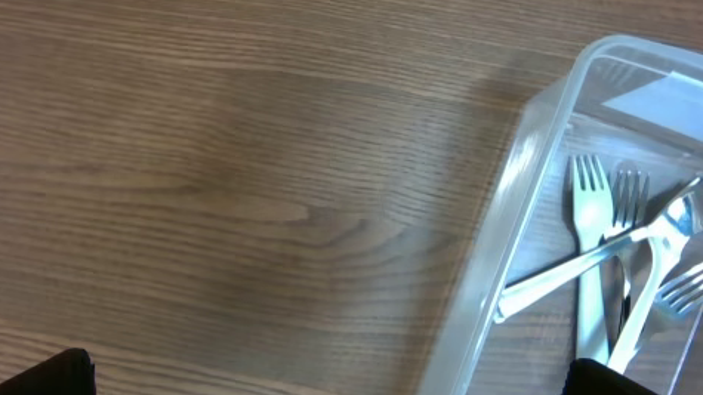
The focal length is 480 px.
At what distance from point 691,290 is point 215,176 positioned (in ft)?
1.105

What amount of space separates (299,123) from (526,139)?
155 millimetres

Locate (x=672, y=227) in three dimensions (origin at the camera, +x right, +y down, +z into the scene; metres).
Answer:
(0.216, 0.020, 0.330)

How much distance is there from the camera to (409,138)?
33.3cm

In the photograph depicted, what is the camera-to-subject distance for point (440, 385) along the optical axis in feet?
1.093

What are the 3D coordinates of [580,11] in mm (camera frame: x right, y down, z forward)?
(157, -128, 335)

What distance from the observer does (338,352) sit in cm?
33.2

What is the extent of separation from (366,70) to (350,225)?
0.353 ft

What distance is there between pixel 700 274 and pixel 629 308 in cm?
5.5

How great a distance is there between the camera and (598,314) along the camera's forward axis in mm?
330

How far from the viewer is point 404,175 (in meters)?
0.333

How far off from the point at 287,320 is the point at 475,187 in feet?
0.522

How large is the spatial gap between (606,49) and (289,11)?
199mm

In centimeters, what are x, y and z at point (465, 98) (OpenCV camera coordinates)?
(7.8, -6.8, 33.4)

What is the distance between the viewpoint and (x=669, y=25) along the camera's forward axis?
336 mm

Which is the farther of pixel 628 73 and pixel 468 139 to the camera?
pixel 468 139

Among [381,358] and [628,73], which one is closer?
[628,73]

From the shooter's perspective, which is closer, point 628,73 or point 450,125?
point 628,73

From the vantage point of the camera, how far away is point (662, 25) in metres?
0.336

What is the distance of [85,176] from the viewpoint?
1.081ft

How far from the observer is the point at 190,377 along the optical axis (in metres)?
0.330
